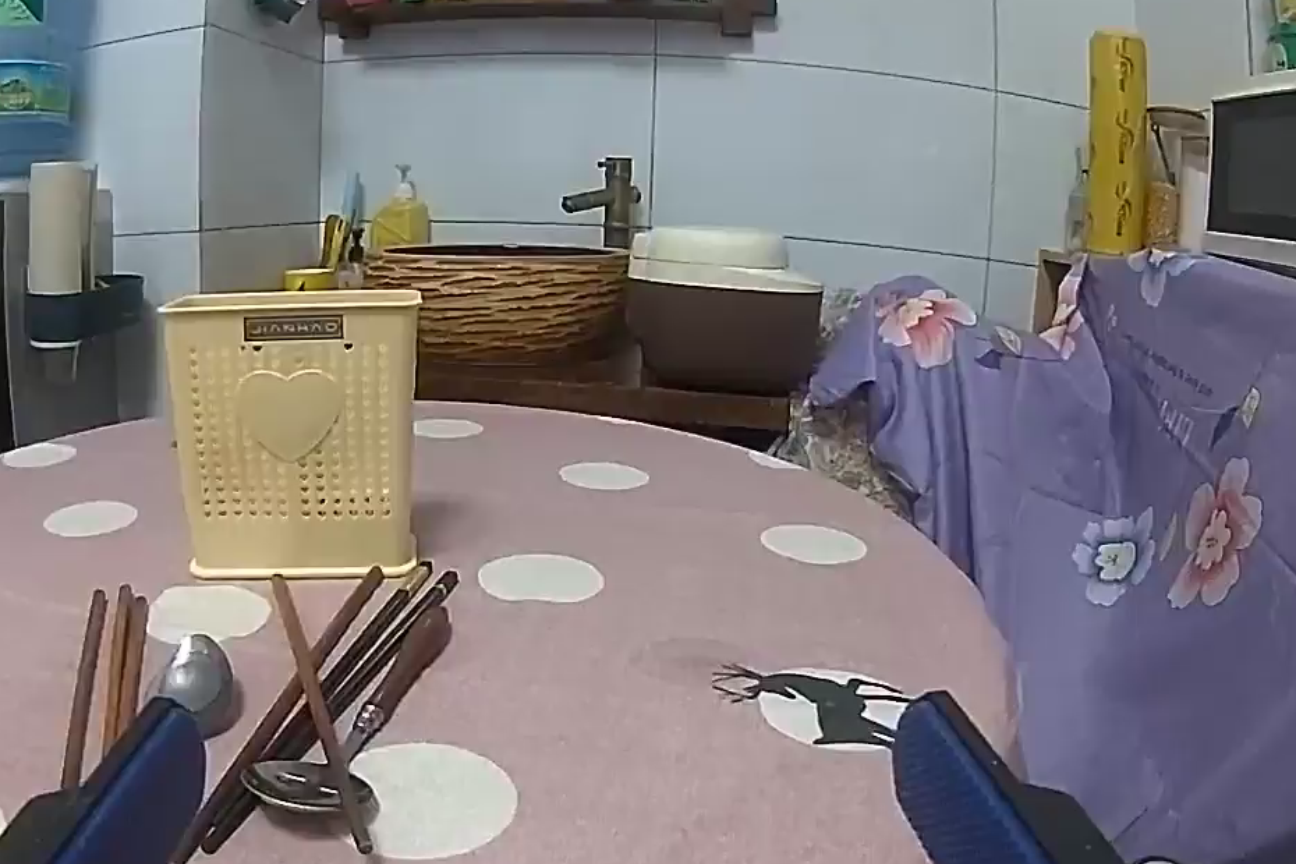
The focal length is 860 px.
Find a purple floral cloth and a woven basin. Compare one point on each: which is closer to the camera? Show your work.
Purple floral cloth: at (1199, 566), depth ≈ 68.2 cm
Woven basin: at (494, 301), depth ≈ 104.1 cm
Compare the depths: 68.2 < 104.1
Answer: purple floral cloth
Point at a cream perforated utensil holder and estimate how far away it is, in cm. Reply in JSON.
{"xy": [293, 390], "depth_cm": 44.0}
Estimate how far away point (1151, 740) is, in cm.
65.2
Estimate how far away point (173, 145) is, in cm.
107.8
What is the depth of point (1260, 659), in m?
0.535
